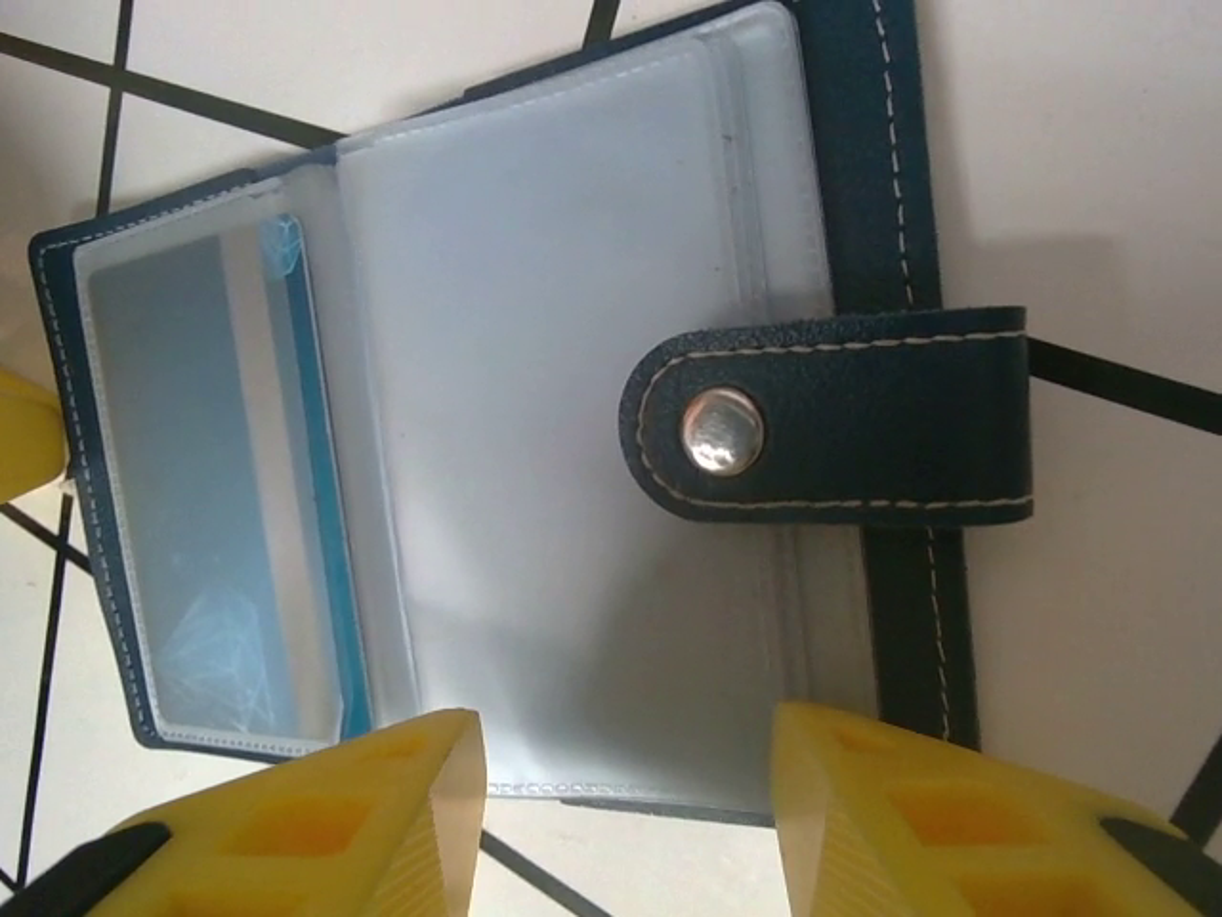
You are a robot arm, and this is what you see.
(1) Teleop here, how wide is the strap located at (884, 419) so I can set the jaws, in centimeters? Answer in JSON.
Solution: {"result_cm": 2.1}
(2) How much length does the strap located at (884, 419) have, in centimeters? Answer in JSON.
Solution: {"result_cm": 4.2}
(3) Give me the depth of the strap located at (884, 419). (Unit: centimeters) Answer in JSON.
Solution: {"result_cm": 7.5}
